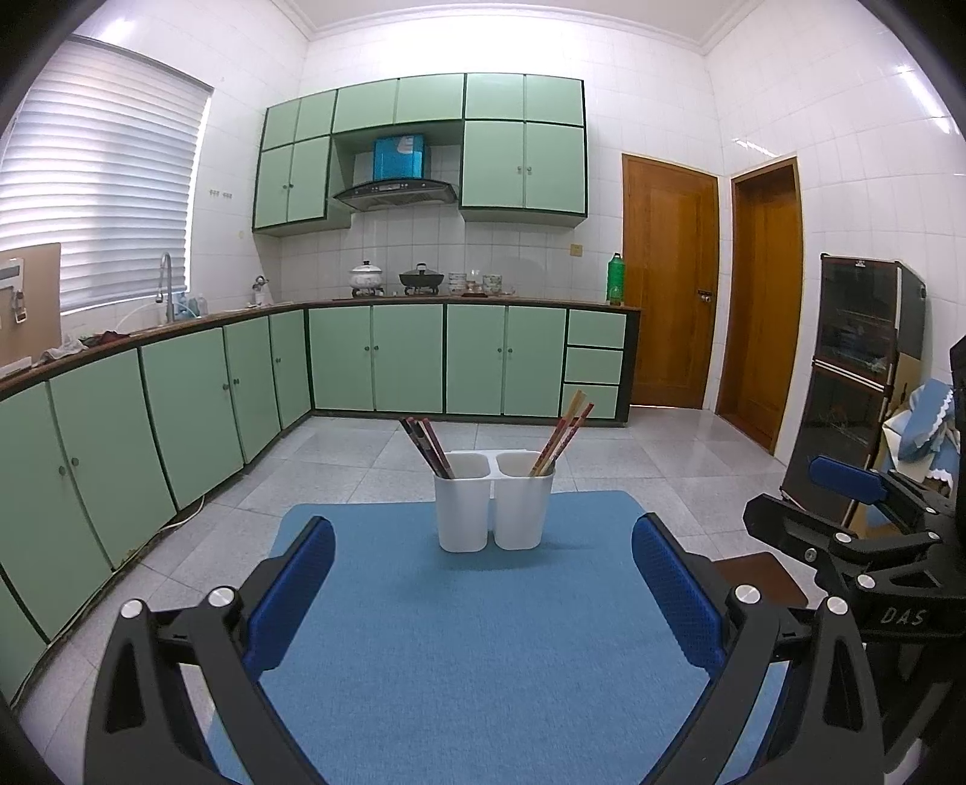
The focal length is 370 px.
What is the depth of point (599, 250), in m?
2.441
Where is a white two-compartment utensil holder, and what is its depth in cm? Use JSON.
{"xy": [460, 500], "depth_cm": 44.0}
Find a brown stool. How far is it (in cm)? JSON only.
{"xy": [762, 570], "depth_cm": 70.1}
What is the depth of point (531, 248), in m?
2.471
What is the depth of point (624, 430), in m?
2.277
